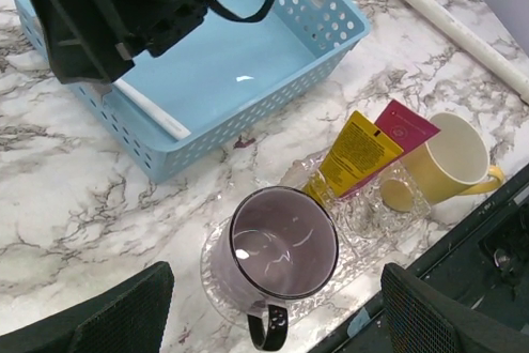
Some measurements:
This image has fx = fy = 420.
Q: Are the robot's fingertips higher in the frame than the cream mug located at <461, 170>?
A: no
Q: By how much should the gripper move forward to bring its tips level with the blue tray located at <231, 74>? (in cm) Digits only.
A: 34.1
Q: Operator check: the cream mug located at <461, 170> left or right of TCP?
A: right
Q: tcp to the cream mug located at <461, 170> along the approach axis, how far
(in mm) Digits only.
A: 239
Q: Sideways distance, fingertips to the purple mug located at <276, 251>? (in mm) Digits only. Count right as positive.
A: -11
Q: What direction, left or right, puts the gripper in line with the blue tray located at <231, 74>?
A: left
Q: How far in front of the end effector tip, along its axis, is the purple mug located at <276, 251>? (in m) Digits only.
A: 0.149
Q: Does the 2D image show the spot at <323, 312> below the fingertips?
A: yes
